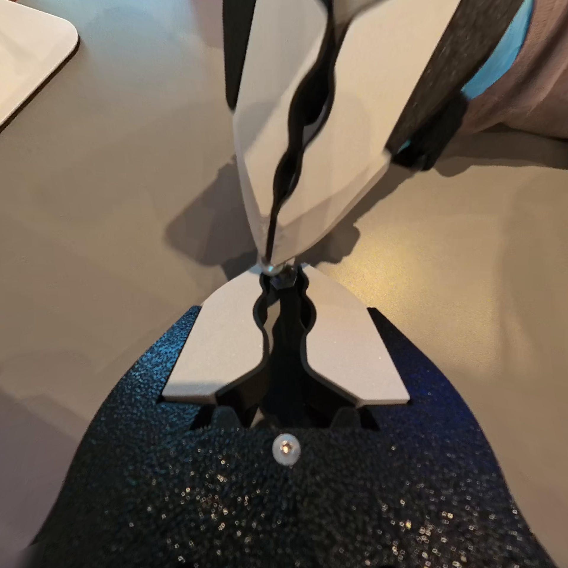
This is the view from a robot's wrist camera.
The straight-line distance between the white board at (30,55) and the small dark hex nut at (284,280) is 29.1 cm.
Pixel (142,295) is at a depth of 14.9 cm.
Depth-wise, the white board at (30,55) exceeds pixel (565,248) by 4.3 cm.
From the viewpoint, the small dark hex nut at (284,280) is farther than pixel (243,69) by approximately 4.9 cm.
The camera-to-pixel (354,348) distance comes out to 7.8 cm.
